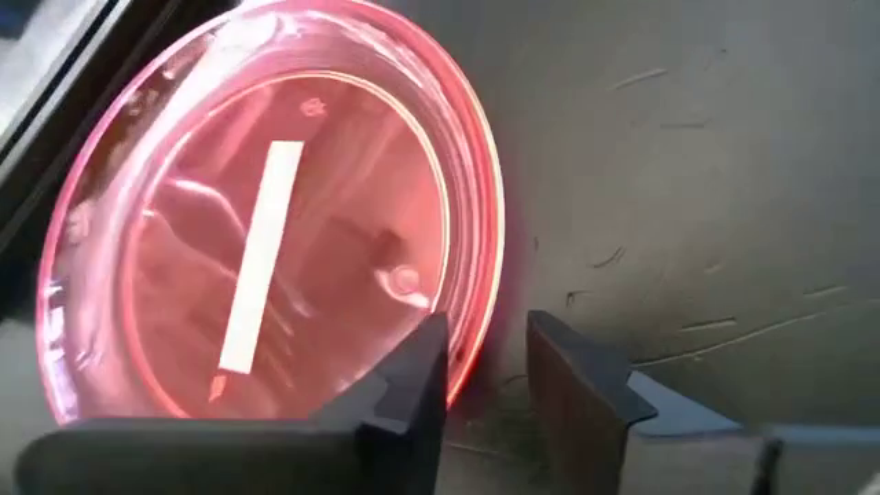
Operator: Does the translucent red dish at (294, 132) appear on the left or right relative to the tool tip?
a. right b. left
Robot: b.
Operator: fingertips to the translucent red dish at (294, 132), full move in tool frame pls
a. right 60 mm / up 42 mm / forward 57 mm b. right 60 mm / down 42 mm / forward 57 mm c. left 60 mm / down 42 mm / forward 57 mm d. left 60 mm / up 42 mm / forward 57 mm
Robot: d.
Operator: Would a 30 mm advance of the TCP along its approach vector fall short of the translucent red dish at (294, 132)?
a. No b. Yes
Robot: b.
